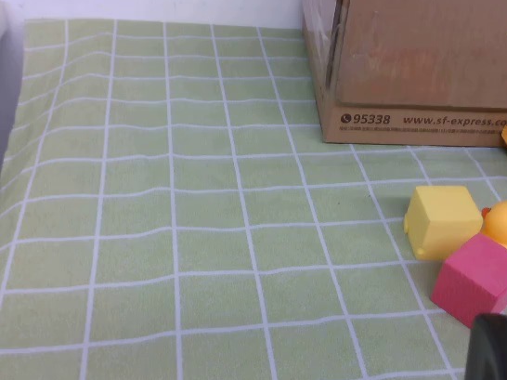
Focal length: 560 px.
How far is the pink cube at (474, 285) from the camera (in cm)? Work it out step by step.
True size ~ 5.1 cm
Opposite edges: (454, 317), (500, 245)
Size in pixels = sqrt((500 - 454)**2 + (317 - 245)**2) = 85 px
Distance from the camera = focal length * true size / size in pixels = 560 * 5.1 / 85 = 33.6 cm
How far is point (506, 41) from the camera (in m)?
0.407
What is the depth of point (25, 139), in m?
0.449
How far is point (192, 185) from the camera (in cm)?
40.5
